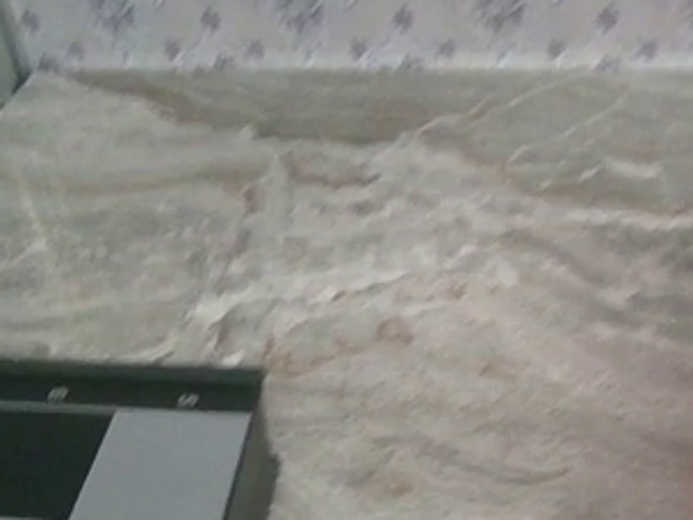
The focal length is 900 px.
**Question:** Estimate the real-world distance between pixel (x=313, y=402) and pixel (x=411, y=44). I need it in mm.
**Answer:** 298 millimetres

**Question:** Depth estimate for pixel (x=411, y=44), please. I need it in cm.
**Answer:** 54.4 centimetres

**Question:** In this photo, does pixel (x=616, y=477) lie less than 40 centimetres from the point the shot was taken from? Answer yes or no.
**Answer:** Yes

